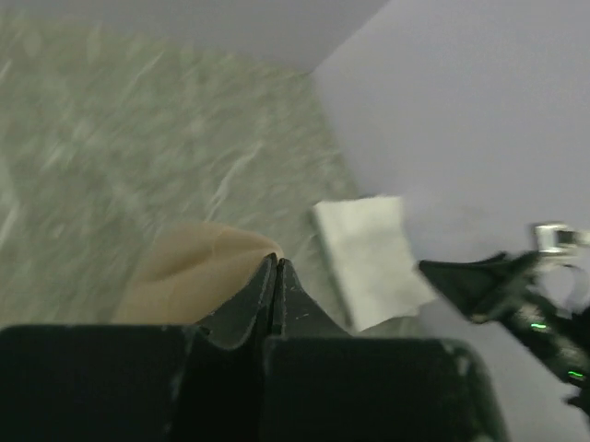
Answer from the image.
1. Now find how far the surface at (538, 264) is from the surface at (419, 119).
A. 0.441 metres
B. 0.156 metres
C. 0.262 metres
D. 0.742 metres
A. 0.441 metres
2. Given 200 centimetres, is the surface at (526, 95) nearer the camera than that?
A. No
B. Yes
B. Yes
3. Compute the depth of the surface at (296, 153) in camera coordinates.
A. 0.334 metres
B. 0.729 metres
B. 0.729 metres
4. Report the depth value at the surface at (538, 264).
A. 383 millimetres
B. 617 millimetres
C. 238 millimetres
A. 383 millimetres
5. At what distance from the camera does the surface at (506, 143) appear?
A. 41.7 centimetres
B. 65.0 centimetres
B. 65.0 centimetres
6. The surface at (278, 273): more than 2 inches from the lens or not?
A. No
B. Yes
B. Yes
